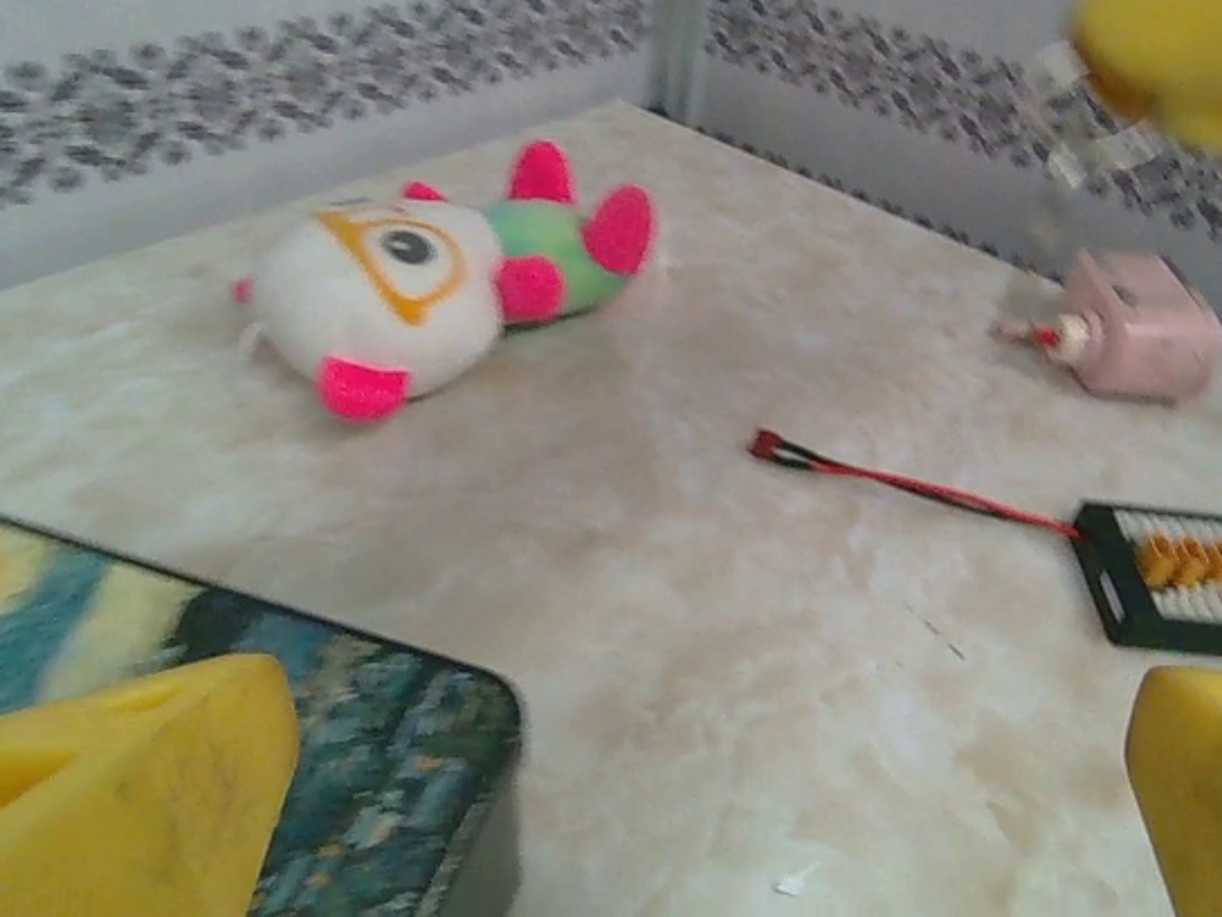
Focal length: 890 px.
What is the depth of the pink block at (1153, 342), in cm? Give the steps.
Actual size ≈ 9.3 cm
Edges: (1064, 286), (1212, 379)
Size in the image = √((1212 − 1064)² + (379 − 286)²) = 175 px
Distance from the camera = focal length × actual size / size in the image = 890 × 9.3 / 175 = 47.3 cm
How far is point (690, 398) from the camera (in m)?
0.45
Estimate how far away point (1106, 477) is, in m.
0.44
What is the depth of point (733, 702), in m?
0.32
